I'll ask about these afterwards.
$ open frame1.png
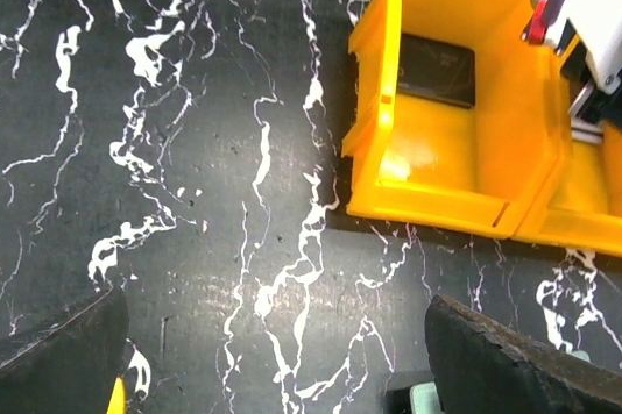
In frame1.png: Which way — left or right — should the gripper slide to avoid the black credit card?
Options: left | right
left

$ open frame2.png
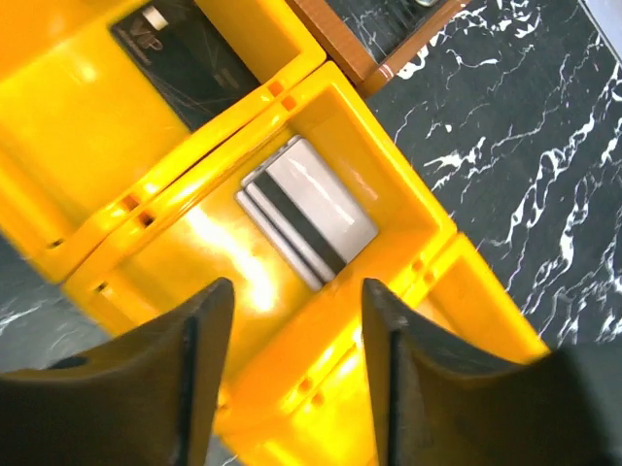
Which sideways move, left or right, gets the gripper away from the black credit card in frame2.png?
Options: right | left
right

